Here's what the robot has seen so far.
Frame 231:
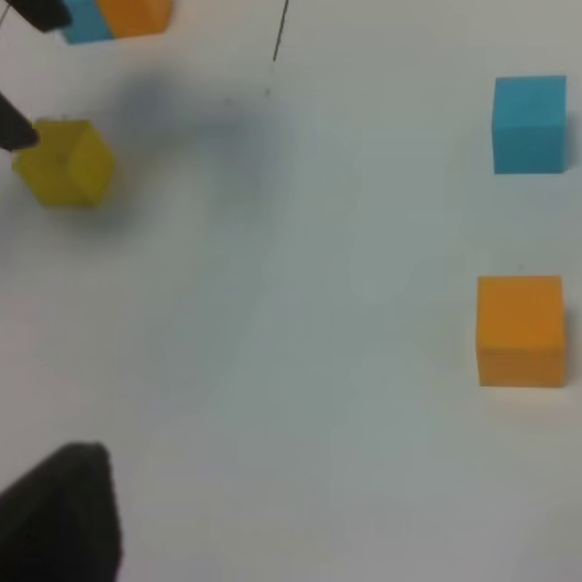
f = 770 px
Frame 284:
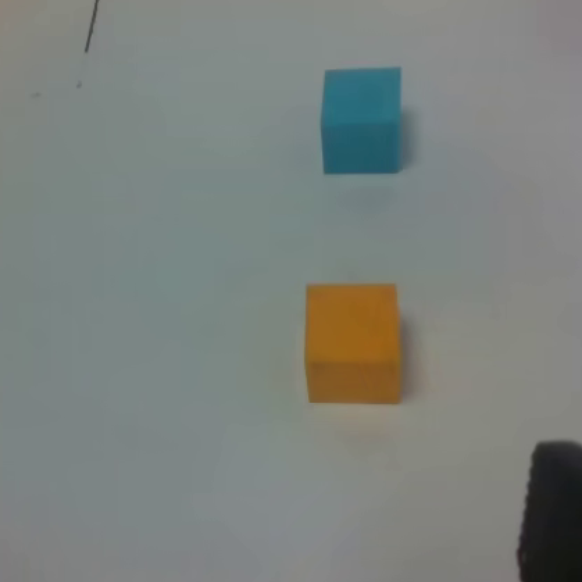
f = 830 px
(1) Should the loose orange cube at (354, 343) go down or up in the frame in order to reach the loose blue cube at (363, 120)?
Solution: up
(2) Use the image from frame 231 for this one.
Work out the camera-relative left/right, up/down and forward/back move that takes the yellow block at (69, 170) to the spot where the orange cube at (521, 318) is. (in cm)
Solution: right: 25.6 cm; down: 8.6 cm; back: 12.4 cm
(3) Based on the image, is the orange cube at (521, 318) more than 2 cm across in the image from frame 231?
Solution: yes
